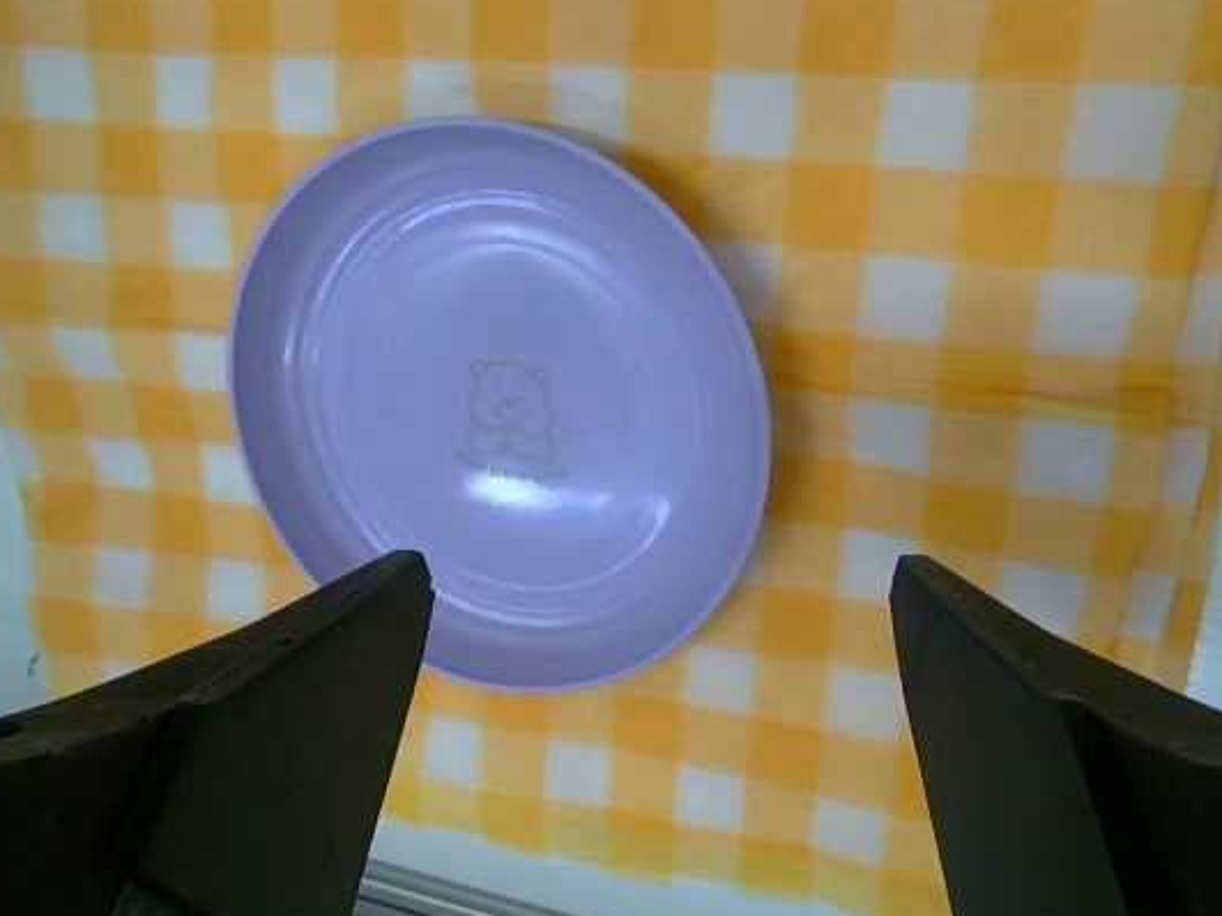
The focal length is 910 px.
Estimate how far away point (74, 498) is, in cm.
37.9
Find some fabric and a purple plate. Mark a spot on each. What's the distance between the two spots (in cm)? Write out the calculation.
Fabric: pixel (956, 141), depth ~ 26.2 cm
Purple plate: pixel (495, 362), depth ~ 31.9 cm
Gap across the image ~ 15.7 cm
Depth gap = 31.9 - 26.2 = 5.7 cm
Distance = sqrt(gap across the image**2 + depth gap**2) = sqrt(15.7**2 + 5.7**2) = 16.7 cm
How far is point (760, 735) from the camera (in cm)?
32.8
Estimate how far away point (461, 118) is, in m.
0.27
